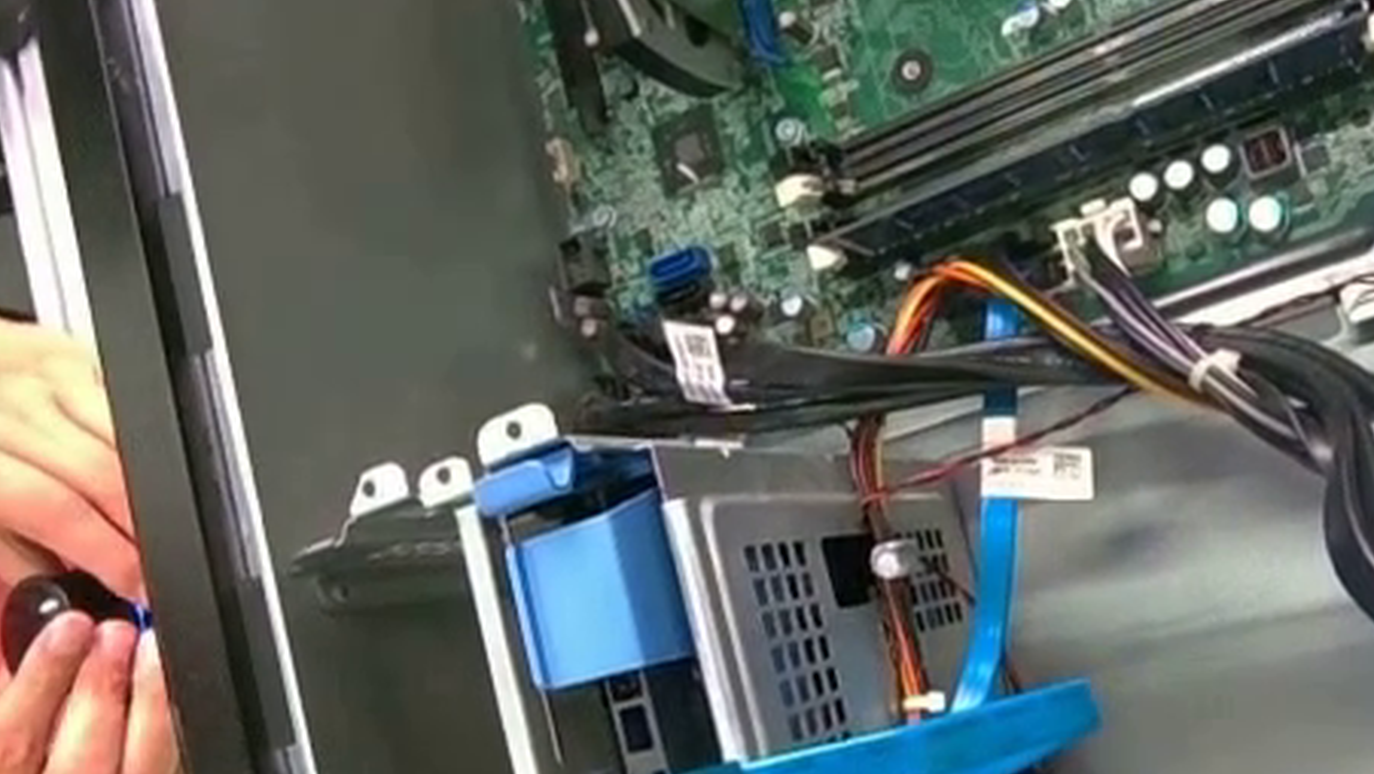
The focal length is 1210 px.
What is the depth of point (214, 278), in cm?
23.2
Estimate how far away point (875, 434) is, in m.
0.281
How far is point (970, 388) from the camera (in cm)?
27.2
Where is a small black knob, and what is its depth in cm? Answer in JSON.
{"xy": [38, 598], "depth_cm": 44.8}
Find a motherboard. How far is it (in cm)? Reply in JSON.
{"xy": [869, 25], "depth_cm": 33.4}
